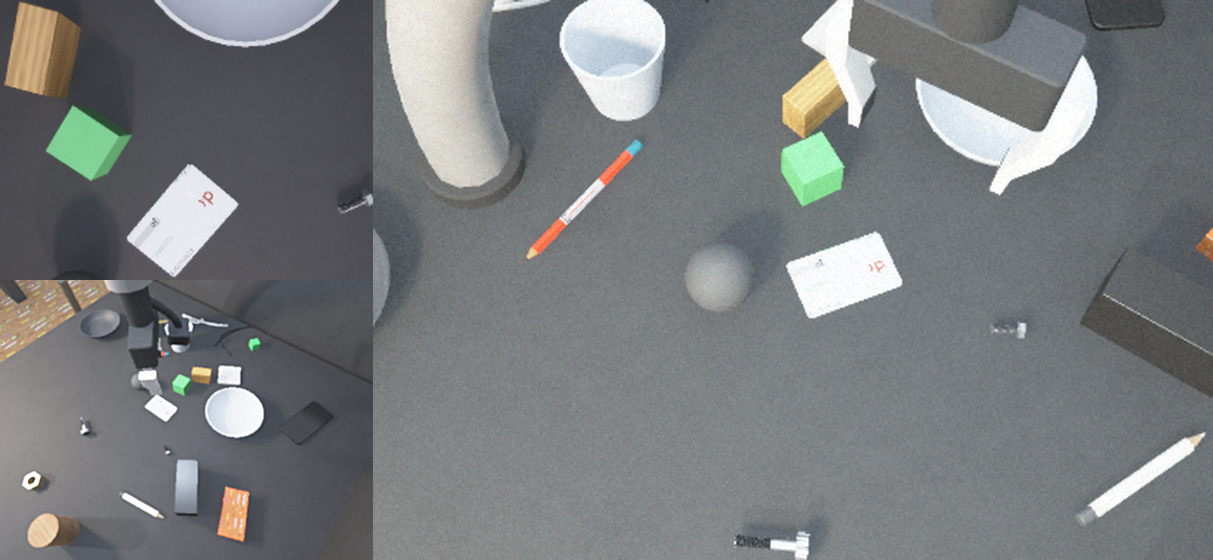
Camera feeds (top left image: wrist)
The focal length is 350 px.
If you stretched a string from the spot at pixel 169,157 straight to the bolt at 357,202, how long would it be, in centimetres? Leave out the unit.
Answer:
15.8
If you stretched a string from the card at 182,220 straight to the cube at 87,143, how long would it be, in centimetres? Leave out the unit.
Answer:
10.0
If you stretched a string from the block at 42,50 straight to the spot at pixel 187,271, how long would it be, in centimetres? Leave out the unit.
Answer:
20.5
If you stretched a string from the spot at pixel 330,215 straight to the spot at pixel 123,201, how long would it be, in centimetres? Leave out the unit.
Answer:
17.6
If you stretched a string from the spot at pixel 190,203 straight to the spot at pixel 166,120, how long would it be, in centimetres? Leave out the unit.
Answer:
7.2
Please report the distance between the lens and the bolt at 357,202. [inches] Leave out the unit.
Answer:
10.8
